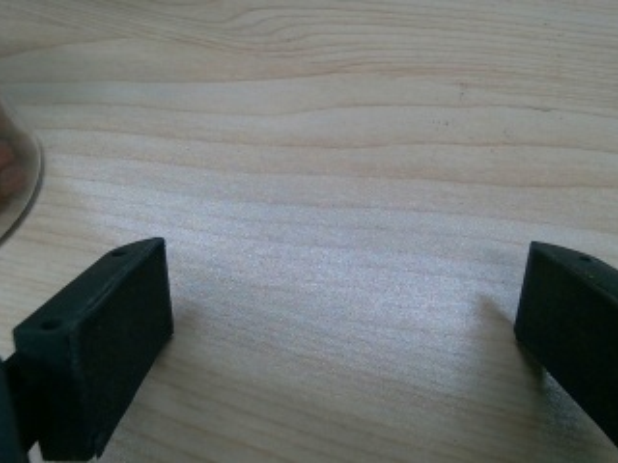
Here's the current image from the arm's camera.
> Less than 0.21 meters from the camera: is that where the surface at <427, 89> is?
yes
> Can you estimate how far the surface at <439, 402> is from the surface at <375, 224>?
The direct distance between the surface at <375, 224> and the surface at <439, 402> works out to 0.046 meters.
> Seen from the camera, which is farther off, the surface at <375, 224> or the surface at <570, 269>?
Of the surface at <375, 224> and the surface at <570, 269>, the more remote from the camera is the surface at <375, 224>.
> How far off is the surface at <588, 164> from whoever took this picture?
The image puts the surface at <588, 164> at a depth of 0.124 meters.
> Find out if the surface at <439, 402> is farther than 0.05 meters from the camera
yes
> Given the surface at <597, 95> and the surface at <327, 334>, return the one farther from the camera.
Ranking the surface at <597, 95> and the surface at <327, 334> by depth, the farther comes out as the surface at <597, 95>.
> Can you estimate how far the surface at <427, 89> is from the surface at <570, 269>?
The Euclidean distance from the surface at <570, 269> to the surface at <427, 89> measures 0.085 meters.
